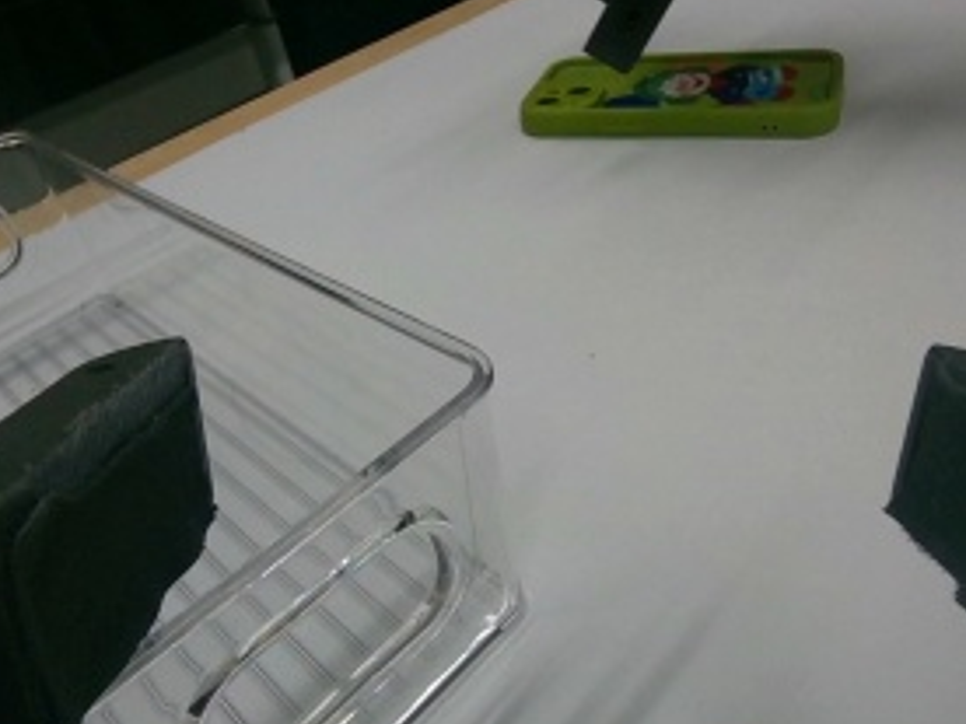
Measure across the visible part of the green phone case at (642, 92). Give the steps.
Actual span ≈ 15.0 cm
Opposite edges: (530, 92), (841, 92)
Span in pixels = 841 - 530 = 311 px
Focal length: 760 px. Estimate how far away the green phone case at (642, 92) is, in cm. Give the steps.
Depth = focal length · actual span / span in pixels = 760 · 15.0 / 311 = 36.7 cm
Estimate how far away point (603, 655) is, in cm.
17.2
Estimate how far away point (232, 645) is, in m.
0.118
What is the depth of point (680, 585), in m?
0.182
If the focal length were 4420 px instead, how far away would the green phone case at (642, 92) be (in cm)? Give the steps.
Depth = focal length · actual span / span in pixels = 4420 · 15.0 / 311 = 213.2 cm
